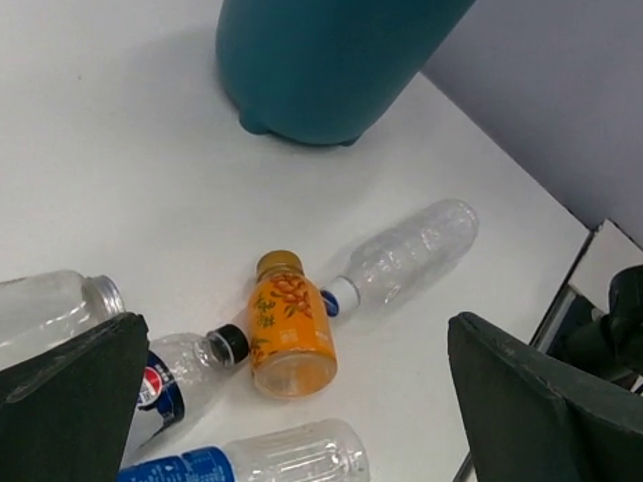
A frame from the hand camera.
If a scanner swept across the photo starting from its right edge, which would it reach first, the short orange bottle seen at x=290, y=334 or the small dark-capped bottle seen at x=187, y=364?
The short orange bottle.
Scanning the image right to left, which of the small dark-capped bottle seen at x=187, y=364 or the short orange bottle seen at x=290, y=334 would the arm reach last?
The small dark-capped bottle.
